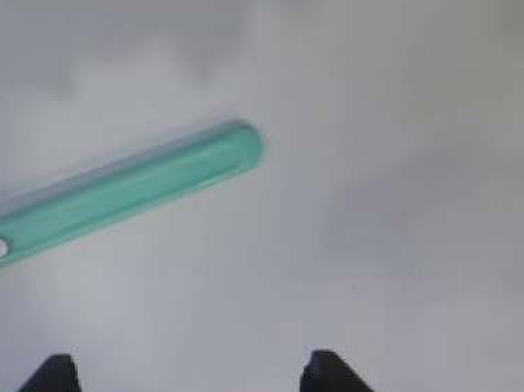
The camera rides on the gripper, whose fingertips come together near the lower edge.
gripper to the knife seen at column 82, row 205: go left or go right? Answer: left
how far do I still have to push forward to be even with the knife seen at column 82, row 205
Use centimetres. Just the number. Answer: 10.9
